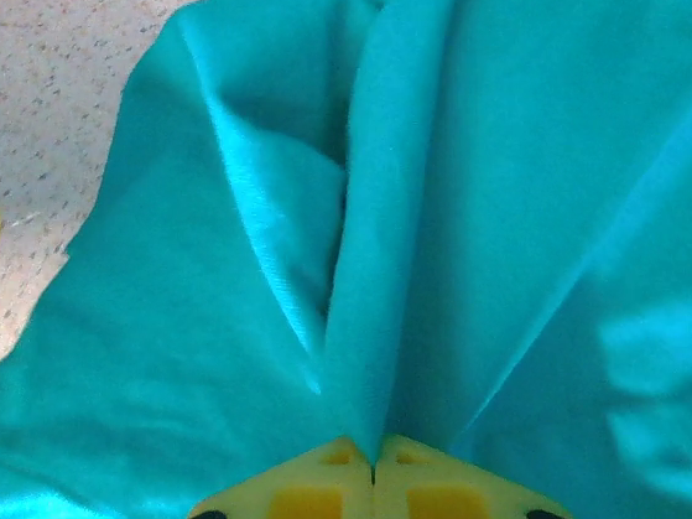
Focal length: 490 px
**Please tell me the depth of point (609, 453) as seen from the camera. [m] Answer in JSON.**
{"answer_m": 0.122}

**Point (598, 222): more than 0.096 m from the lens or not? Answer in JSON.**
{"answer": true}

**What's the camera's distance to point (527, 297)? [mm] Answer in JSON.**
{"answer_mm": 130}

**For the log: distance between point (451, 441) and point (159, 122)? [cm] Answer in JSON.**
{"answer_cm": 12.7}

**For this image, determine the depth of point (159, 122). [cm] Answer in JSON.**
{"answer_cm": 15.5}

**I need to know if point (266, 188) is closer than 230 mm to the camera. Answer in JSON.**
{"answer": true}

